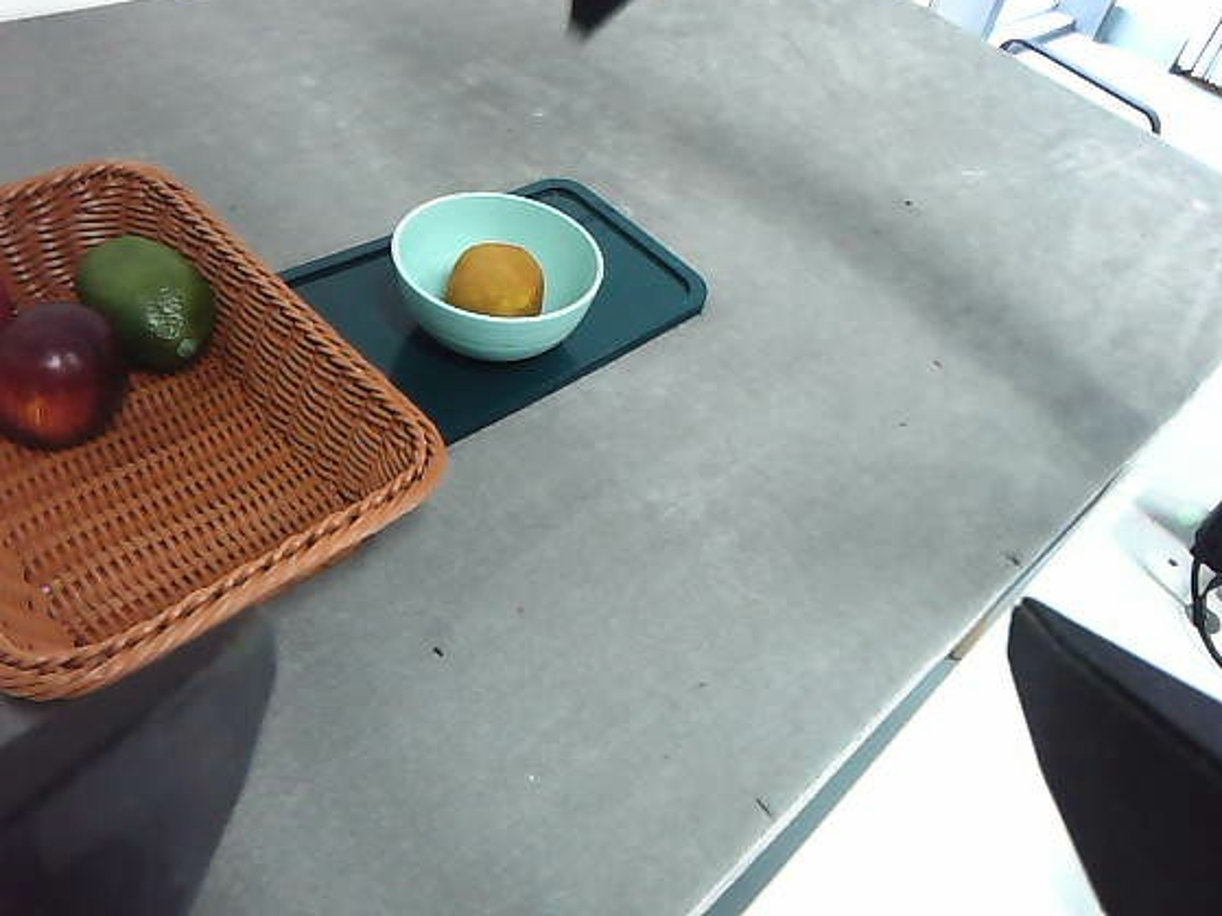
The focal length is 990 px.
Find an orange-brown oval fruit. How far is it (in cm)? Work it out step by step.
Location: (495, 280)
Edges: (449, 279), (543, 279)
Size in the image = 543 - 449 = 94 px
Actual size ≈ 5.4 cm
Depth = focal length · actual size / size in the image = 990 · 5.4 / 94 = 56.9 cm
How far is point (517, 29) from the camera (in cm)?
89.4
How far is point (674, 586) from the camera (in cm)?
49.8
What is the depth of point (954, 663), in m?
0.50
